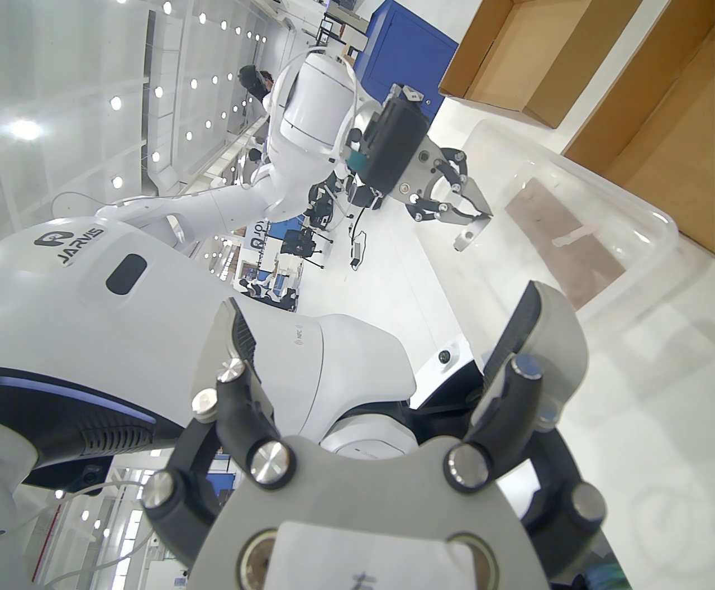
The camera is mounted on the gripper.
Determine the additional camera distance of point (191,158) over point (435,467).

5444 millimeters.

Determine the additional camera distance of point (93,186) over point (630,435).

3352 millimeters.

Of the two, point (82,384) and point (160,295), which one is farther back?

Probably point (160,295).

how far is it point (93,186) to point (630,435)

Roughly 5649 millimeters.

